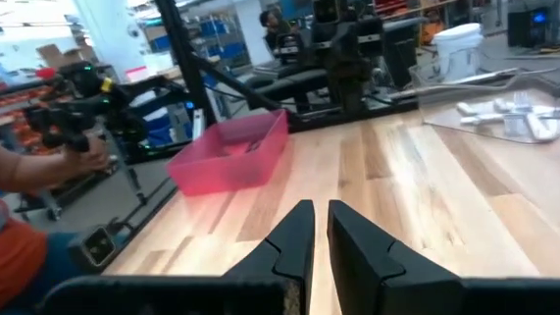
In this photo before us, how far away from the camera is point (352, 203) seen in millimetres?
426

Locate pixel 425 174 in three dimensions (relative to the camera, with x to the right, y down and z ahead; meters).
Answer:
(0.207, 0.024, 0.444)

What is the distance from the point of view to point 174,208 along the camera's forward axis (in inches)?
22.40

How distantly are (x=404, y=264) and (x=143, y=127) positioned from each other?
912 millimetres

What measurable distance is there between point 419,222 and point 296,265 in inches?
13.10

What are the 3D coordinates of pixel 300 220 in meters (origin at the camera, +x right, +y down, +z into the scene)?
(0.006, 0.017, 0.086)

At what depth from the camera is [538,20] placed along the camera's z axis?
3.55m

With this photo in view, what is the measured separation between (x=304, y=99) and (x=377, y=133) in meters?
0.52

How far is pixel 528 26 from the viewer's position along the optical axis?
3.63 metres

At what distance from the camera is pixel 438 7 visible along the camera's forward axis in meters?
4.40

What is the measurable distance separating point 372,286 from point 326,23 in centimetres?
55.8

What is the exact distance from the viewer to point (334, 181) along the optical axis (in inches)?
19.59

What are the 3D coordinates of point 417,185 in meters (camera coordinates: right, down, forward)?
(0.186, 0.039, 0.423)

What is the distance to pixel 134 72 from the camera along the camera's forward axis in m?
2.56

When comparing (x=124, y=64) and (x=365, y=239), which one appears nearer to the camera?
(x=365, y=239)

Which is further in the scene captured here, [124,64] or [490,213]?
[124,64]

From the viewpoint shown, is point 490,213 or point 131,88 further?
point 131,88

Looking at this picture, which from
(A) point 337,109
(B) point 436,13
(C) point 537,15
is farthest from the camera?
(B) point 436,13

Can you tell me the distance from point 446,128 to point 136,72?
2521 millimetres

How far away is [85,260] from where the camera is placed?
0.42 m

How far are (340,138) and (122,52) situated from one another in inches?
156.70

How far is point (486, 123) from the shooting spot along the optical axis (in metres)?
0.53

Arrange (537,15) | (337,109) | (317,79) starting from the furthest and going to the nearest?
(537,15), (317,79), (337,109)
